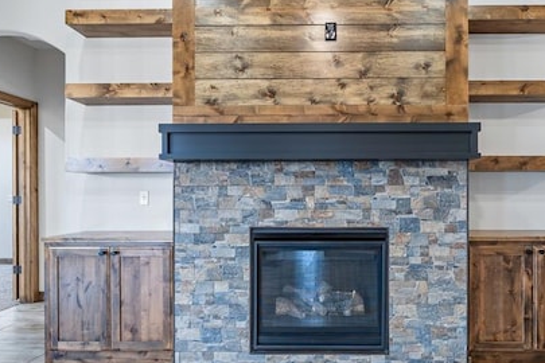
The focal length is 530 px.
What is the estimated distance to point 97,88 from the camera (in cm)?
426

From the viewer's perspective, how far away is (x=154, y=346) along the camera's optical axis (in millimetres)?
3777

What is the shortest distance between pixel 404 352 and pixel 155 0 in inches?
134

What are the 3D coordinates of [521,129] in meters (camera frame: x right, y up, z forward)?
(2.03, 0.42, 4.16)

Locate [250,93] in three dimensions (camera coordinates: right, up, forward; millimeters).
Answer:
(-141, 603, 3692)

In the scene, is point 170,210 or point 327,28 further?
point 170,210

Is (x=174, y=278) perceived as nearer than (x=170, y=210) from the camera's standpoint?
Yes

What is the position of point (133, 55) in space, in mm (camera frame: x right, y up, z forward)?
(-1136, 1040, 4565)

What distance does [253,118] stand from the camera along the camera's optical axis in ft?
12.0

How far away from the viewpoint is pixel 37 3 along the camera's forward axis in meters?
4.69

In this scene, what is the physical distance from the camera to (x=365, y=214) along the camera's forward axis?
3.57 metres

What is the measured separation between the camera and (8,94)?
5.84 metres

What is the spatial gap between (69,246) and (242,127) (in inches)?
59.6

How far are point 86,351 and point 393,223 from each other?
2.33 metres

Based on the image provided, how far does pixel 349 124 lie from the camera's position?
3469 mm

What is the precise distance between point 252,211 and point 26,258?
3.65 metres

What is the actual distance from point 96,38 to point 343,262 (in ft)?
9.13

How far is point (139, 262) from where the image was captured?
3808 mm

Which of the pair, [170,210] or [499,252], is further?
[170,210]

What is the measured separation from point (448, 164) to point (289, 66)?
1278mm

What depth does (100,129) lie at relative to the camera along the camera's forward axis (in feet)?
15.1
